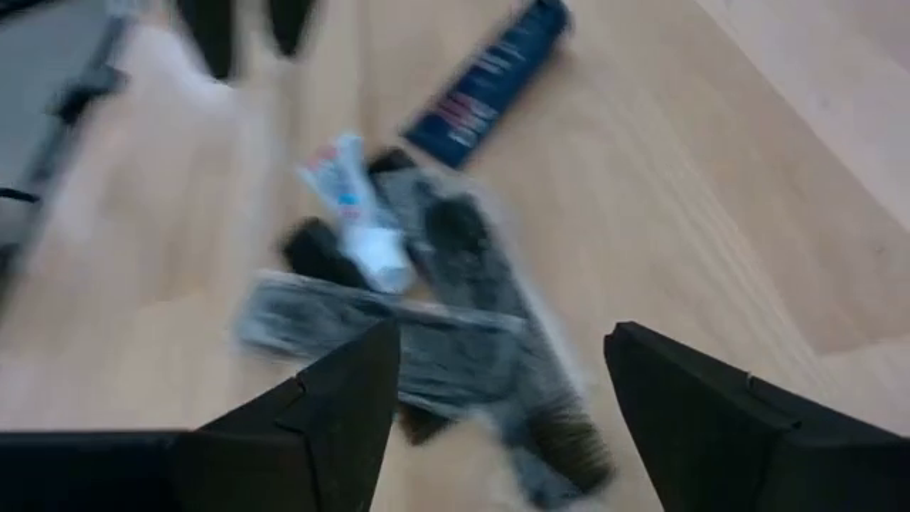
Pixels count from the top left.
1. Scanning the image left to right, which of the white tube @ (353, 212) or the dark blue tube @ (491, 74) would the arm reach last?
the dark blue tube
2. Which side of the dark blue tube @ (491, 74), left or right from the camera's view, can a gripper come in from sideways with no risk of bumping the white tube @ (353, 212)?
right
